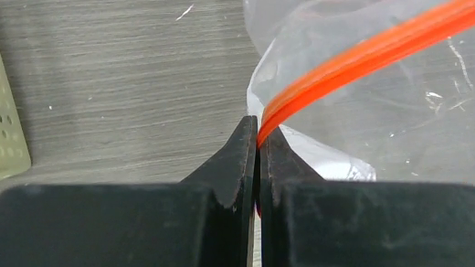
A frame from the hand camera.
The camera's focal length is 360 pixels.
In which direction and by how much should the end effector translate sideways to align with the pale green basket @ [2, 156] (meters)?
0.193 meters to the left.
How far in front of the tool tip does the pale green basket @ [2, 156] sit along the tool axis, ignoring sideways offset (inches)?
1.8 inches.
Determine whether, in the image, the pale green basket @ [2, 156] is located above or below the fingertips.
Below.
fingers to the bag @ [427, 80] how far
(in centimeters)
31.3 centimeters.
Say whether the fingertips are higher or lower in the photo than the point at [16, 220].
Higher.
